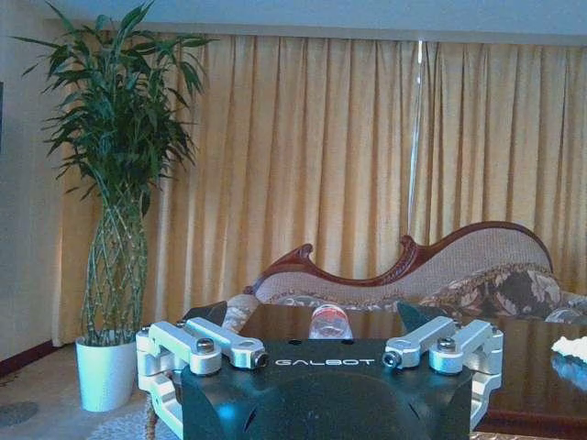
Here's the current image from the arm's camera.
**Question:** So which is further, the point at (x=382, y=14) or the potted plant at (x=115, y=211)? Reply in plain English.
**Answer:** Of the two, the point at (x=382, y=14) and the potted plant at (x=115, y=211), the farther is the point at (x=382, y=14).

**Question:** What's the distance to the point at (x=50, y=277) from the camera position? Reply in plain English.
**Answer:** The image puts the point at (x=50, y=277) at a depth of 2.53 meters.

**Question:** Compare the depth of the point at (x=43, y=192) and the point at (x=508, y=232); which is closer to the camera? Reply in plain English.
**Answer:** In the depth comparison of the point at (x=43, y=192) and the point at (x=508, y=232), the closer one is the point at (x=508, y=232).

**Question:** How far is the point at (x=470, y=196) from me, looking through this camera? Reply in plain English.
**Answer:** From where the picture was taken, the point at (x=470, y=196) is about 2.55 meters away.

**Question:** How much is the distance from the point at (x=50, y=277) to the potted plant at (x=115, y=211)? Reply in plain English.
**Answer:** Straight-line distance, the point at (x=50, y=277) to the potted plant at (x=115, y=211): 1.10 meters.

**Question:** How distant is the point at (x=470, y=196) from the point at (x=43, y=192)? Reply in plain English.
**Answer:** As the crow flies, the point at (x=43, y=192) to the point at (x=470, y=196) is 2.95 meters.

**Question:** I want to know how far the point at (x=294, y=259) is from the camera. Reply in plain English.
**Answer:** The range from the camera to the point at (x=294, y=259) is 2.04 meters.

